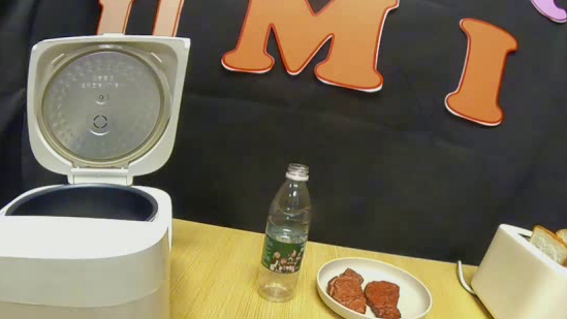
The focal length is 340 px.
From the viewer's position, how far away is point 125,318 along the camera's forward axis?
0.701 feet

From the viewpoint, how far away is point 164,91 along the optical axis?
0.42m

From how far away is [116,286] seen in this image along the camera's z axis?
20.5 centimetres

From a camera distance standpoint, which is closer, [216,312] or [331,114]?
[216,312]

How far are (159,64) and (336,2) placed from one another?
481 millimetres

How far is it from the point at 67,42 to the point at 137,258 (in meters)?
0.35

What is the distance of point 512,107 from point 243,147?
685 millimetres

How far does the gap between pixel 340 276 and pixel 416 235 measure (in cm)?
34.3

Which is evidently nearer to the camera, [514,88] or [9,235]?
[9,235]

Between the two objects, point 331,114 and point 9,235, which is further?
point 331,114

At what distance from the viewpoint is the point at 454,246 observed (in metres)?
0.76

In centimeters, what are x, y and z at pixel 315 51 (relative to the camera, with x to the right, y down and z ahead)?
(6.9, -28.2, 71.4)

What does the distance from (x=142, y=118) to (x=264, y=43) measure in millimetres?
396

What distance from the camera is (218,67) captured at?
0.74m

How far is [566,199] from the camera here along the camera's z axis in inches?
27.32

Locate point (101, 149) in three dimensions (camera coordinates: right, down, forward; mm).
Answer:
(-268, -30, 443)

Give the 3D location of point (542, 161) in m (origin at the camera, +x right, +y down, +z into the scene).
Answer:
(0.691, -0.041, 0.698)

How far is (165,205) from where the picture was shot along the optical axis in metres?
0.40

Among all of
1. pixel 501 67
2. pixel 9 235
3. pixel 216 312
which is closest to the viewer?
pixel 9 235

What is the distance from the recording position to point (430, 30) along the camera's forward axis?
69.3cm

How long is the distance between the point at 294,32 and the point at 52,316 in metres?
0.73

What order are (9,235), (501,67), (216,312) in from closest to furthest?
(9,235) → (216,312) → (501,67)

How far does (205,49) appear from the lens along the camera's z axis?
0.73 meters
